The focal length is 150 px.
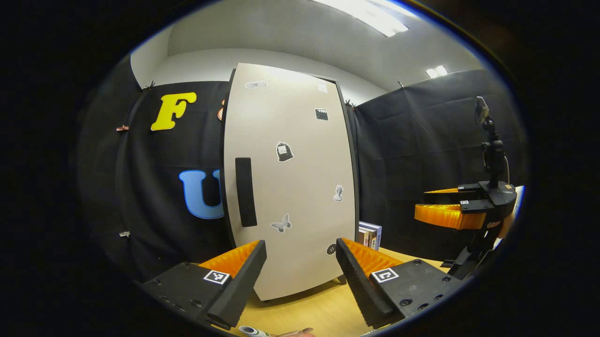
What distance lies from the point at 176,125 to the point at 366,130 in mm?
1615

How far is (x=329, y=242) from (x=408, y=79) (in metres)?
2.579

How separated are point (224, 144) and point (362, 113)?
4.912 feet

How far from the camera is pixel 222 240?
704 mm

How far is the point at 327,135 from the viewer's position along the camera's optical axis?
469 millimetres

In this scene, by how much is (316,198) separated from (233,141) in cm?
29.0

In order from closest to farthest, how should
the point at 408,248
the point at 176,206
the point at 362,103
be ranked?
the point at 176,206 → the point at 408,248 → the point at 362,103

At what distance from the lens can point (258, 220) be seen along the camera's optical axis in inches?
13.83

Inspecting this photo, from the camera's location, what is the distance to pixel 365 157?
1.388 meters

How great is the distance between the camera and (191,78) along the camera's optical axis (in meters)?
0.725

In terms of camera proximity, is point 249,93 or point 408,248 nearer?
point 249,93

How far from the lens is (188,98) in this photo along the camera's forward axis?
69.9 cm

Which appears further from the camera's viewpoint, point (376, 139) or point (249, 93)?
point (376, 139)

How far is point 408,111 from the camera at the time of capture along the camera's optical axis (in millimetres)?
951

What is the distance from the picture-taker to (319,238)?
16.52 inches

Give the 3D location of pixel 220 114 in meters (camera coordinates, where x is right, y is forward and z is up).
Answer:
(-0.513, 0.812, 0.410)

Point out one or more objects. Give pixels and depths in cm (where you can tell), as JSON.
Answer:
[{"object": "light wooden table", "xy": [318, 309]}, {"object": "black vertical handle", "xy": [245, 192], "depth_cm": 34.8}]

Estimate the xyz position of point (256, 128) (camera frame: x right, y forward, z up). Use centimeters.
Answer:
(-11.5, 37.5, 12.5)
